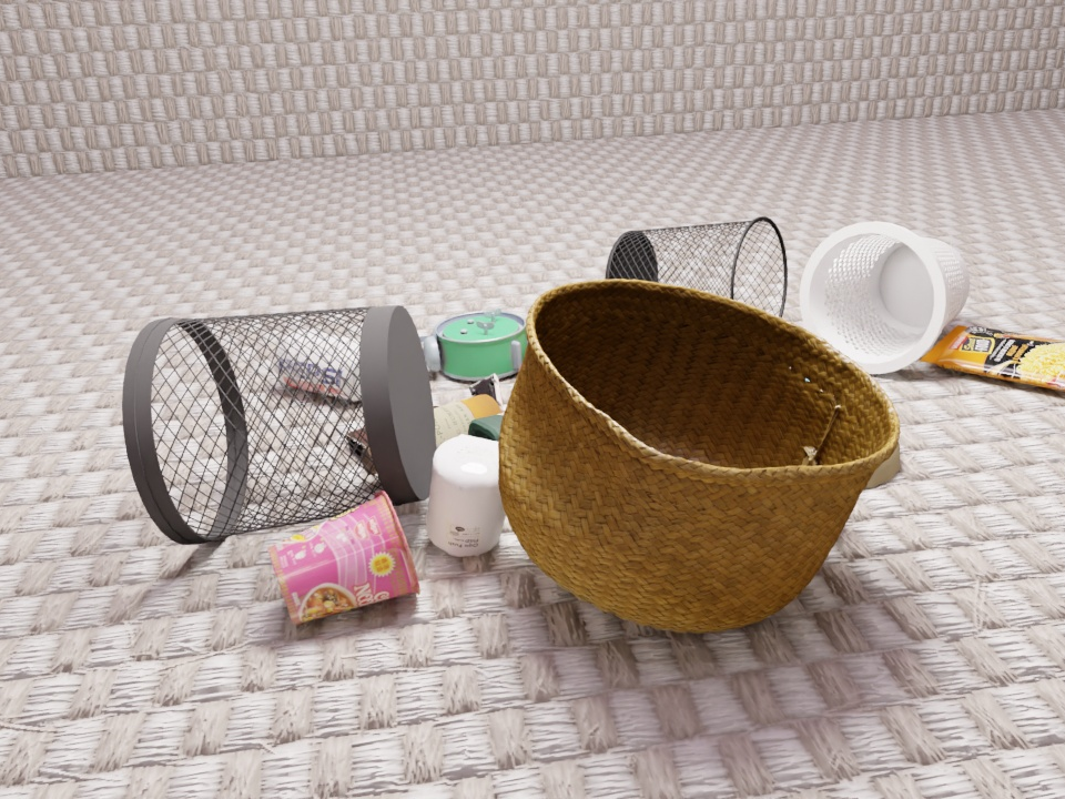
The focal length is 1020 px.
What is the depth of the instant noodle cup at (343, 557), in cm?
87.8
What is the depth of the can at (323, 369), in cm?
131.5
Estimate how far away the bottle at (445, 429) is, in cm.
111.1
